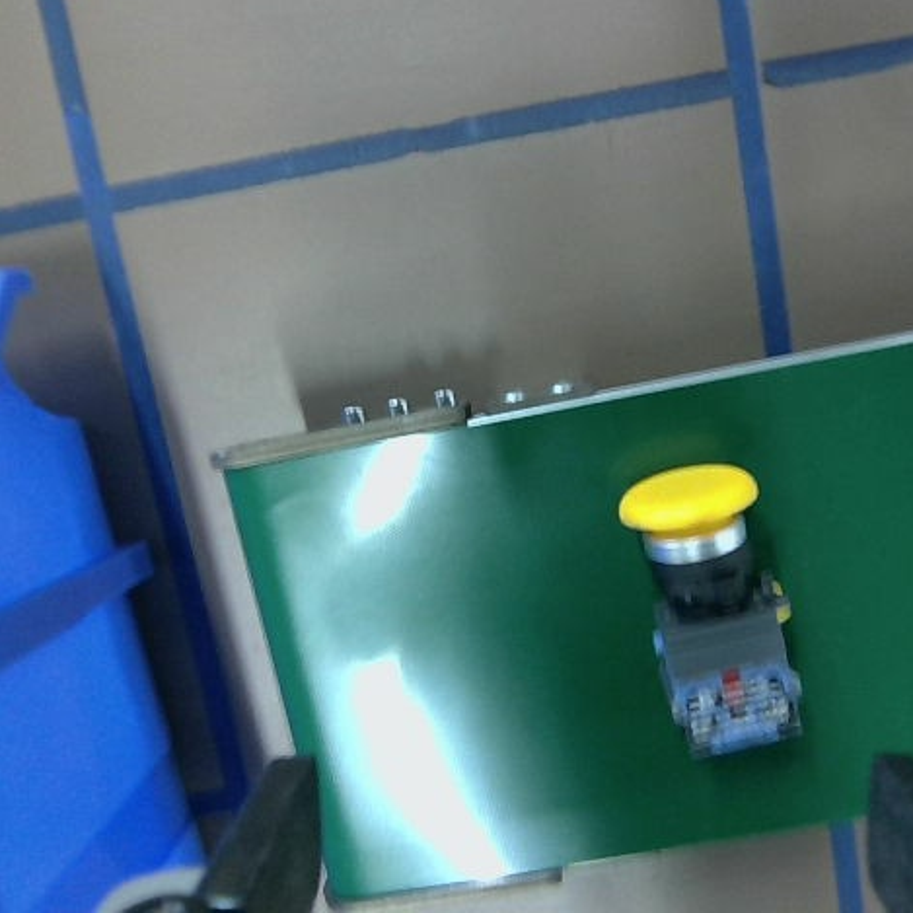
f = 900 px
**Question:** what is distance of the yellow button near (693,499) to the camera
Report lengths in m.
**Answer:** 0.267

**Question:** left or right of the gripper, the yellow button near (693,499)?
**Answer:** right

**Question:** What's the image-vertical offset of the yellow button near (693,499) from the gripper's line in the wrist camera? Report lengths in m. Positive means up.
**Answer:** 0.030

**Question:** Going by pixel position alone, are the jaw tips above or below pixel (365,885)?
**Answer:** above

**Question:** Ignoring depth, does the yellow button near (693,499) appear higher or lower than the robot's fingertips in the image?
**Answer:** higher

